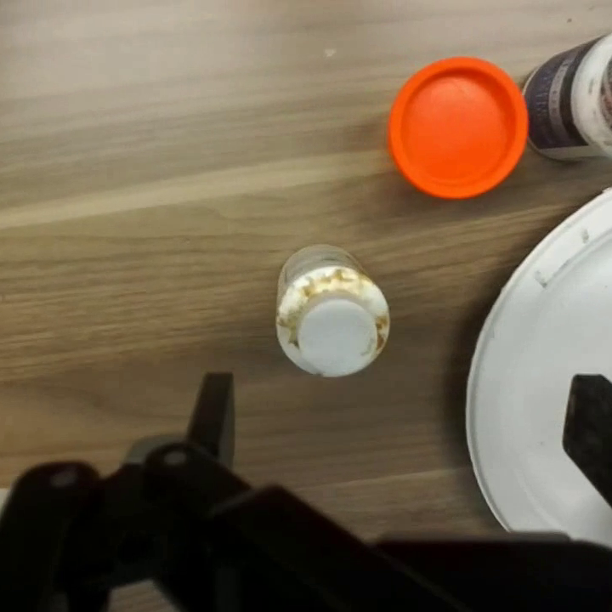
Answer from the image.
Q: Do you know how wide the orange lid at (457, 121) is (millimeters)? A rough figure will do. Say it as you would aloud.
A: Fifty-one millimetres.
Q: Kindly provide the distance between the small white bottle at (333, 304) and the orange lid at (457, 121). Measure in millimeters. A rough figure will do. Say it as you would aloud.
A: Eighty-seven millimetres.
